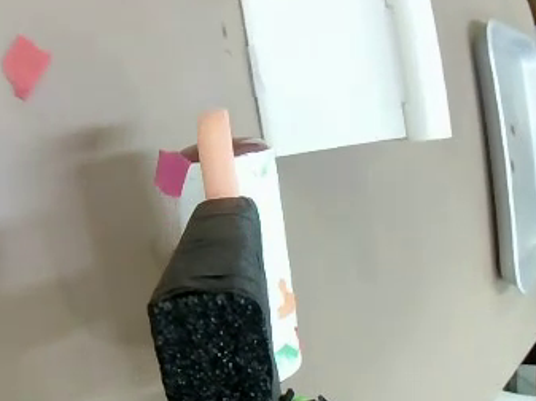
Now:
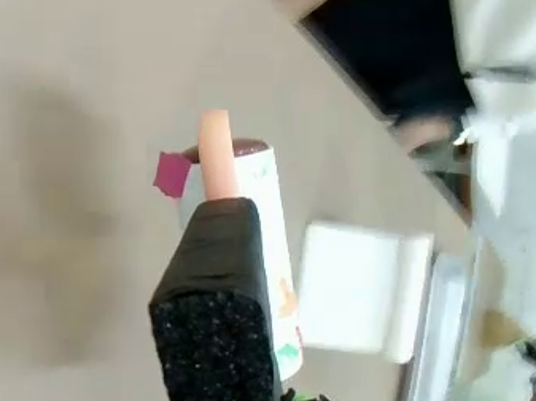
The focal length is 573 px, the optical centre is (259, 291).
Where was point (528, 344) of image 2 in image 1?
out of view
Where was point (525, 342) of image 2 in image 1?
out of view
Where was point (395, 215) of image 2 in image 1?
out of view
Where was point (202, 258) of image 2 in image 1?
on the gripper
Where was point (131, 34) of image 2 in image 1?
out of view
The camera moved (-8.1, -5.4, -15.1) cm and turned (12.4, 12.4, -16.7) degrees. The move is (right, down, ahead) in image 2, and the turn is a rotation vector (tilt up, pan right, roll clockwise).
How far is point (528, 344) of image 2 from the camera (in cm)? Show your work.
Match in image 1: out of view, so can't triangulate
Depth ≈ 229.1 cm
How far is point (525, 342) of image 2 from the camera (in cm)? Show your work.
Match in image 1: out of view, so can't triangulate
Depth ≈ 232.1 cm
